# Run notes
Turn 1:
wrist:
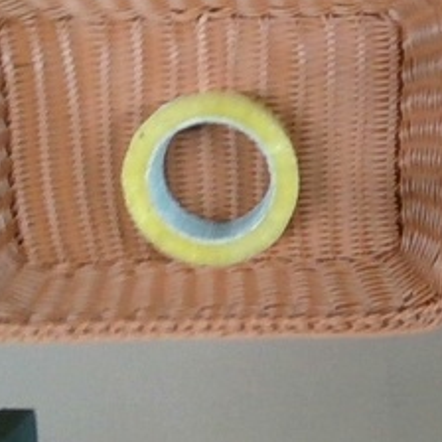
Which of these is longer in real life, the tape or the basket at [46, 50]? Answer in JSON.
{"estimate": "basket"}
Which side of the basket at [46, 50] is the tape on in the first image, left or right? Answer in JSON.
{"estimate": "right"}
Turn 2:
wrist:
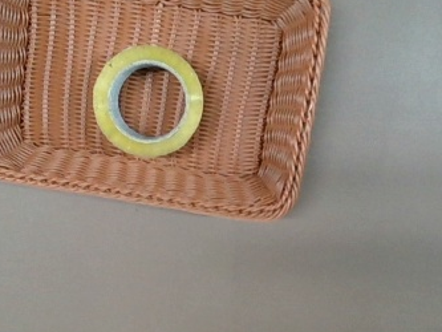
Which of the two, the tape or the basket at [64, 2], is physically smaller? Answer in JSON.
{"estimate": "tape"}
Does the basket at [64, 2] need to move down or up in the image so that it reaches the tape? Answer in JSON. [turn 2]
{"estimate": "down"}
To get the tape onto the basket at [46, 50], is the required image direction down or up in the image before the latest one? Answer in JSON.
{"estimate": "up"}
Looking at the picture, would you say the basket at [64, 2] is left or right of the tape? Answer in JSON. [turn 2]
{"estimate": "left"}
